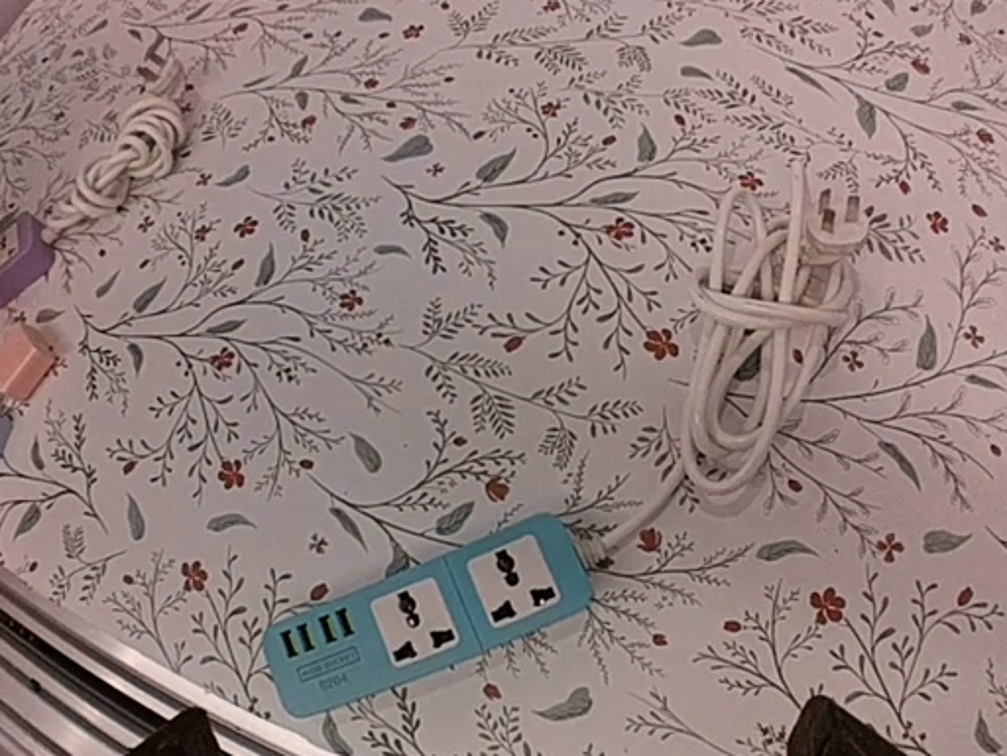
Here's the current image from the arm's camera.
Q1. Looking through the back of a transparency of this image, is the teal power strip on the left or right of the plug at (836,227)? Format: JSON
A1. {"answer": "right"}

Q2. From the camera's view, a person staring at the teal power strip hears 'look at the plug'. Which way do they turn, right or left? Format: JSON
A2. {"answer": "right"}

Q3. Trimming the picture strip by strip from its top, does the plug survive longer than the teal power strip? Format: JSON
A3. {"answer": "no"}

